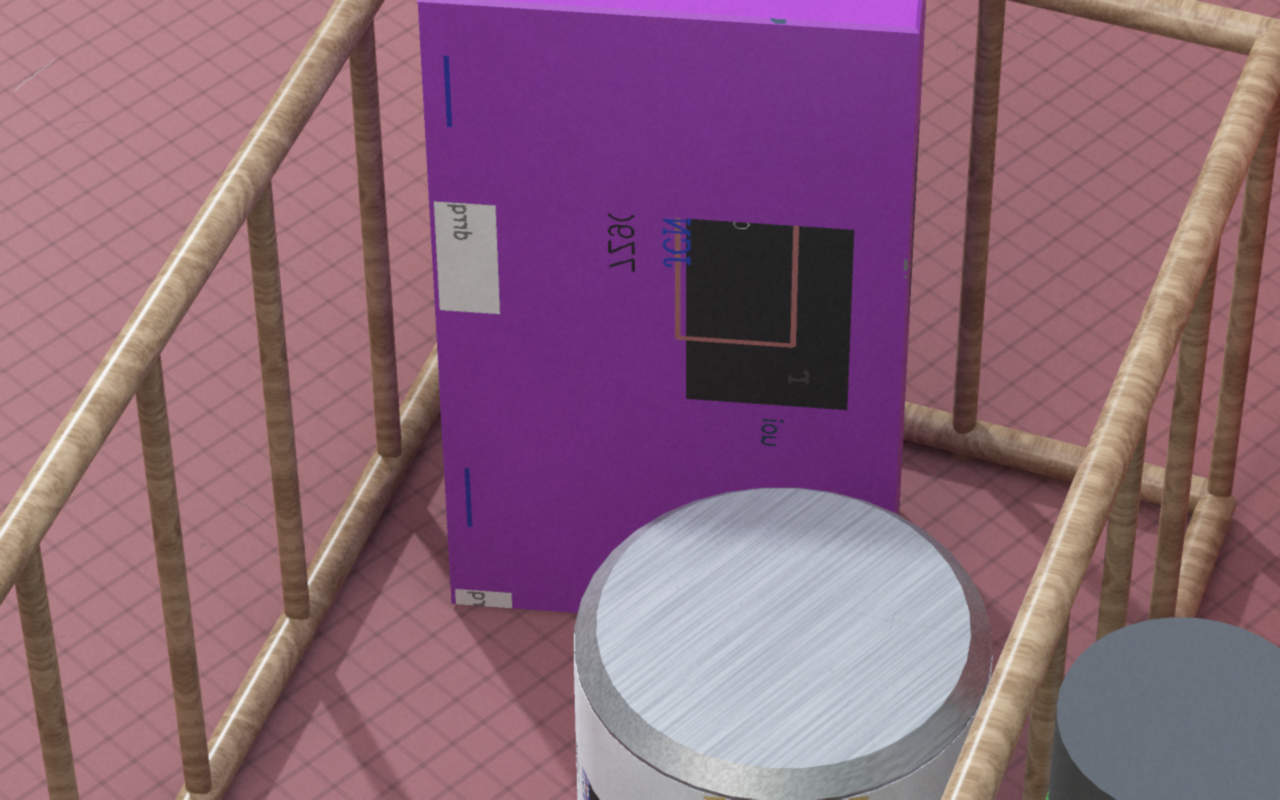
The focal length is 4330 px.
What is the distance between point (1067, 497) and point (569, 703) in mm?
178

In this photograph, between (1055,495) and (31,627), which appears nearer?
(31,627)

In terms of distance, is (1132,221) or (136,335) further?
(1132,221)

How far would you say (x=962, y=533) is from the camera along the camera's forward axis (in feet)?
3.046

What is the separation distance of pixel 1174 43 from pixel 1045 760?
1.038ft

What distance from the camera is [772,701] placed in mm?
751

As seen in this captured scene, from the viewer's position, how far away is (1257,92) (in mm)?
819

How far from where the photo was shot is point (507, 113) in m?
0.814

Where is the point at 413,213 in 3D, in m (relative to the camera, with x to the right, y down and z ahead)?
(-0.052, -0.043, 1.000)

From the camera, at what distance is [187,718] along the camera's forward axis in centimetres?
85.1

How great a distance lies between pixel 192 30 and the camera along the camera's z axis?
3.433 feet

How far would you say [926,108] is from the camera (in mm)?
1025

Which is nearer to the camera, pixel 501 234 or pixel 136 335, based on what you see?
pixel 136 335

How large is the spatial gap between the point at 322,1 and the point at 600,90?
25.9 centimetres

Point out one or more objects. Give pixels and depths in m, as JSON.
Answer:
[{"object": "box", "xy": [662, 265], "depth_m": 0.838}]

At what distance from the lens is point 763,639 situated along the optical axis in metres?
0.761

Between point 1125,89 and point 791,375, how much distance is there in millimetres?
206

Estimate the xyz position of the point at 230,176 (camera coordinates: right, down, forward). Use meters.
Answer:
(-0.076, -0.041, 0.804)
